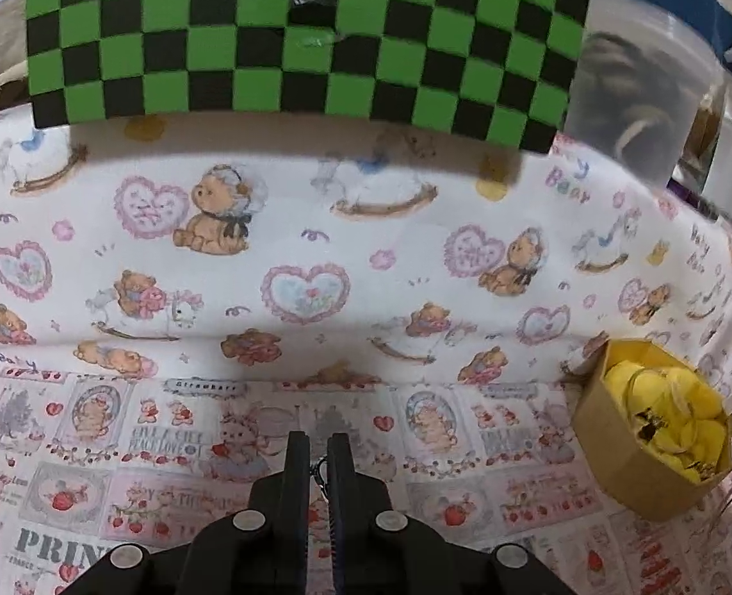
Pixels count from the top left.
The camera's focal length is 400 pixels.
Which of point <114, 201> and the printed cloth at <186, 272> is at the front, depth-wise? Point <114, 201>.
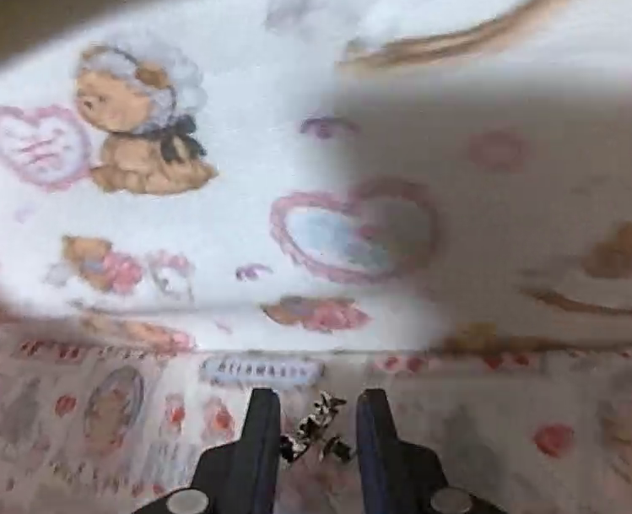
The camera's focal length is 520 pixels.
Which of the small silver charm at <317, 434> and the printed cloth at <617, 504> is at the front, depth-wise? The printed cloth.
